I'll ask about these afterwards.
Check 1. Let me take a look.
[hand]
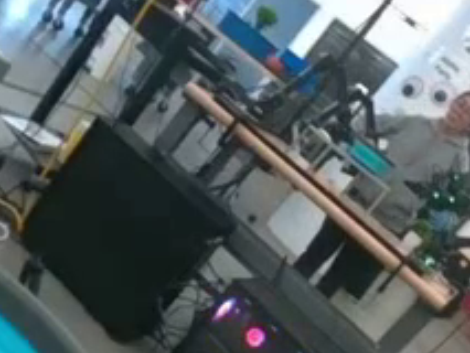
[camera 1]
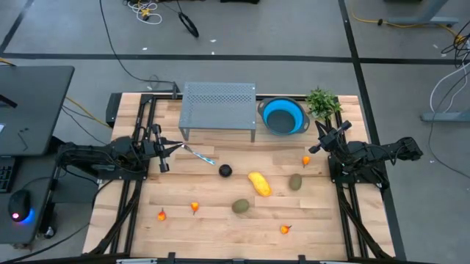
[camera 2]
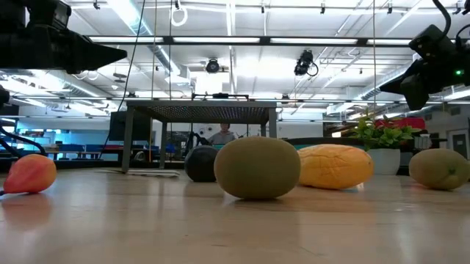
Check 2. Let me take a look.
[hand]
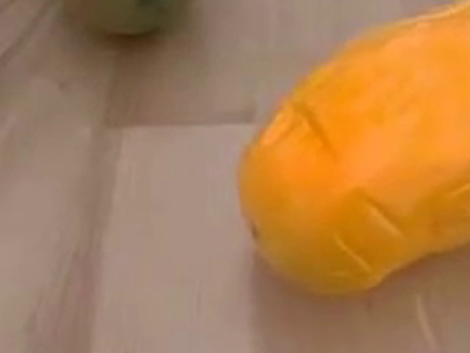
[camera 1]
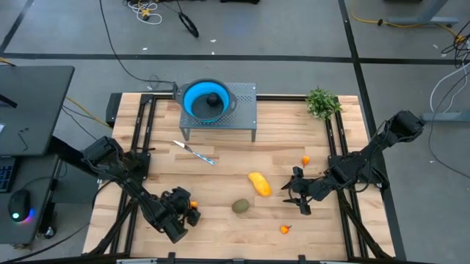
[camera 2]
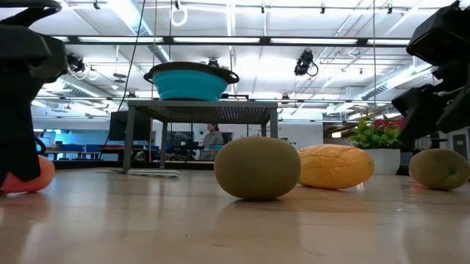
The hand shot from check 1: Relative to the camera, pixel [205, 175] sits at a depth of 316 centimeters.
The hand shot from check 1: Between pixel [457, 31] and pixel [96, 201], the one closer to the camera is pixel [96, 201].
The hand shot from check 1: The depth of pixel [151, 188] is 254 centimeters.
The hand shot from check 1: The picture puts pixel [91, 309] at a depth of 263 centimeters.
